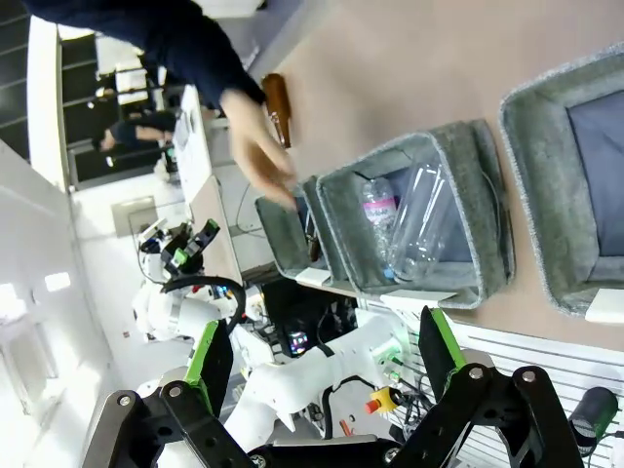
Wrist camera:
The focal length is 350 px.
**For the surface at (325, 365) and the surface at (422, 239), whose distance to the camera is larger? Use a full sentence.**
Of the surface at (325, 365) and the surface at (422, 239), the one sitting further away is the surface at (325, 365).

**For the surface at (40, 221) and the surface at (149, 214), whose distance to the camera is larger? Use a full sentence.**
Of the surface at (40, 221) and the surface at (149, 214), the one sitting further away is the surface at (149, 214).

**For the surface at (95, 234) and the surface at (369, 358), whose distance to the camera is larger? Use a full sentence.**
Of the surface at (95, 234) and the surface at (369, 358), the one sitting further away is the surface at (95, 234).

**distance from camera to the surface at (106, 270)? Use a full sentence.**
The picture puts the surface at (106, 270) at a depth of 15.9 feet.

